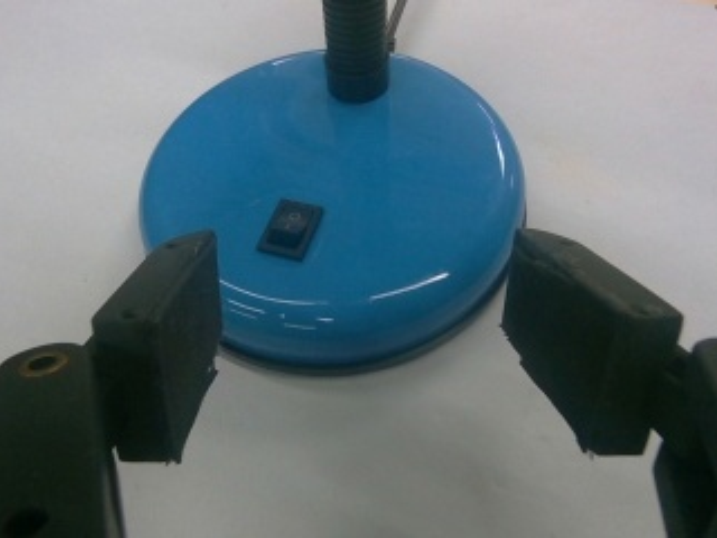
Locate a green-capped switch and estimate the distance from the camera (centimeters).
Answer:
I can't answer that: there isn't a green-capped switch in the photo.
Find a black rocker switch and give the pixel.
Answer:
<292, 227>
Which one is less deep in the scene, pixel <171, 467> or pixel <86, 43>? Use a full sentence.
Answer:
For pixel <171, 467> versus pixel <86, 43>, closer to the camera is pixel <171, 467>.
